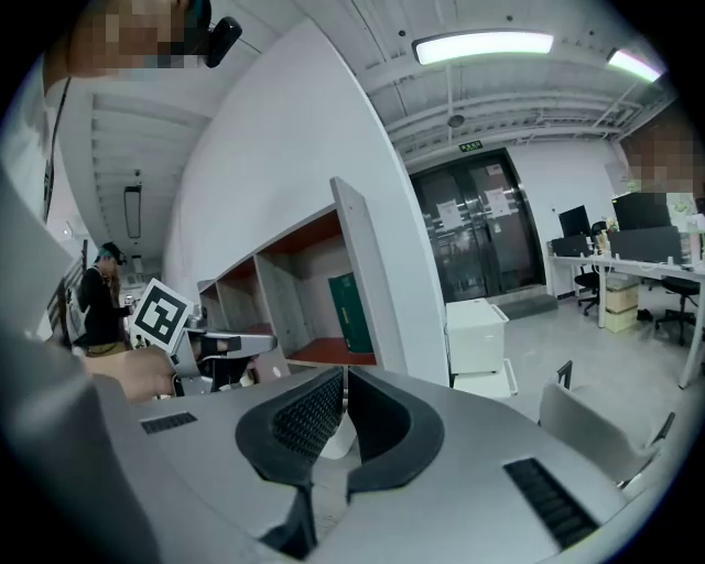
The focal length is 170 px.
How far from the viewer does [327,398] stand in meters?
0.08

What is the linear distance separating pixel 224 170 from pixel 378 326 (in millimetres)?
1069

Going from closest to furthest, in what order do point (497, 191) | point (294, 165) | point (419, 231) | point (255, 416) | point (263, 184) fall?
point (255, 416), point (419, 231), point (294, 165), point (263, 184), point (497, 191)

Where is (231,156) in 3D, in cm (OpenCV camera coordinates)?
(-61.5, -63.3, 61.9)

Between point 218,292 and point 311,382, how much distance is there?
0.64 meters

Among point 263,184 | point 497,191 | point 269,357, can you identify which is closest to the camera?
point 263,184

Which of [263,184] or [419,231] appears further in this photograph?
[263,184]

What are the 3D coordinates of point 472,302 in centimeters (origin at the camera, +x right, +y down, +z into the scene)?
(76.7, 13.8, 92.7)

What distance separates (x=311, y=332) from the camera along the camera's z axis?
1.569 ft

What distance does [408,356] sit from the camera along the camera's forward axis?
1.209 ft

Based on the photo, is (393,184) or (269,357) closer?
(393,184)

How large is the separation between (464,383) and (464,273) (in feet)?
7.71

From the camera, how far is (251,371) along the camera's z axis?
0.74m

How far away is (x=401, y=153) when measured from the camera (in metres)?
2.17

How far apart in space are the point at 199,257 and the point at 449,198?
327.9 cm

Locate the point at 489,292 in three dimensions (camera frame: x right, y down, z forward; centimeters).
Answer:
(226.8, 19.3, 228.8)

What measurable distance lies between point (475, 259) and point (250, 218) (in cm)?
298.2

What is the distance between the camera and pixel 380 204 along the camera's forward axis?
1.152 feet

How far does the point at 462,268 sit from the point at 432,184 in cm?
150.6

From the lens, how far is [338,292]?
332mm

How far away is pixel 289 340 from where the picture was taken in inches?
15.93

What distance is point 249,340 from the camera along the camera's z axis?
0.19 m

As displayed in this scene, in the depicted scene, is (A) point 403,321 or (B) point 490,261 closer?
(A) point 403,321
